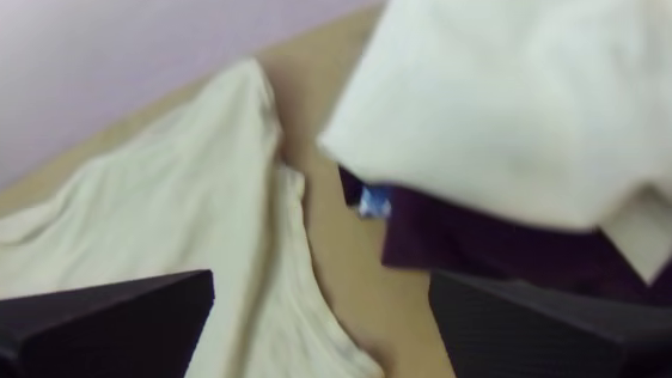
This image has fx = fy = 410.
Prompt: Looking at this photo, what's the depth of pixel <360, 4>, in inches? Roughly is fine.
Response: 21 inches

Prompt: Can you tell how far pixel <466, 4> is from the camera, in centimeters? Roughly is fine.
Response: 18 centimeters

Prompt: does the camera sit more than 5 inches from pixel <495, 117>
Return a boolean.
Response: true

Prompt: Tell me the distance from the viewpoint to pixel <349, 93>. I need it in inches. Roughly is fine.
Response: 8 inches

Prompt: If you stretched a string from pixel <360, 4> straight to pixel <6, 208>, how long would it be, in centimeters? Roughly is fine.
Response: 58 centimeters

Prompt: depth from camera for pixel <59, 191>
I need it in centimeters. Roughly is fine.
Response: 42 centimeters

